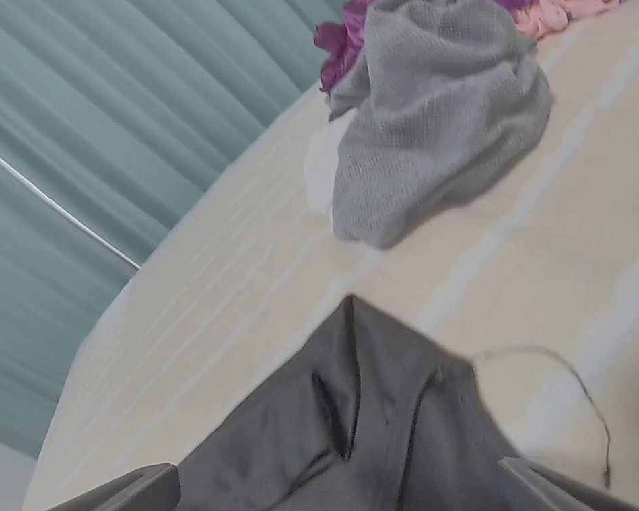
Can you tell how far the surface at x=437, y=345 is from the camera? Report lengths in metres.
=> Around 0.152 metres.
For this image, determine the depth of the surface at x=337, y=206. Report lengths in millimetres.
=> I'd estimate 259 millimetres.
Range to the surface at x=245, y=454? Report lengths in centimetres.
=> Maybe 18.4 centimetres.
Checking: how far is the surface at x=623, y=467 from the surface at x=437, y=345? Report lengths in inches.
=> Around 3.6 inches, point to point.
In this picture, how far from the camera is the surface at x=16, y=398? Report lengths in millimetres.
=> Roughly 1454 millimetres.
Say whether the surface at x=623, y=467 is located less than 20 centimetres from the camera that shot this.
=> yes
